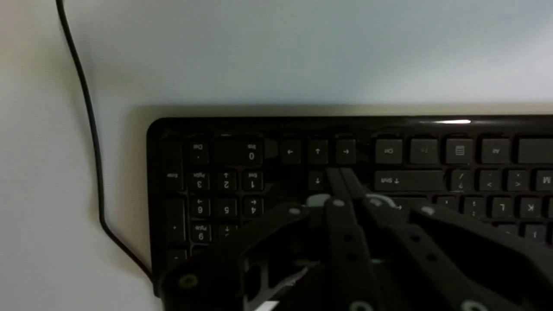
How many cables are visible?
There is one cable visible.
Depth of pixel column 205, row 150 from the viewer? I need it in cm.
It's about 22.2cm away.
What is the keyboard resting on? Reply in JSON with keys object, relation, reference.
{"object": "keyboard", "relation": "on", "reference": "white surface"}
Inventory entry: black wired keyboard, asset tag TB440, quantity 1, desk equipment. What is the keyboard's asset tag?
The keyboard's asset tag is TB440.
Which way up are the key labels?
Upside down
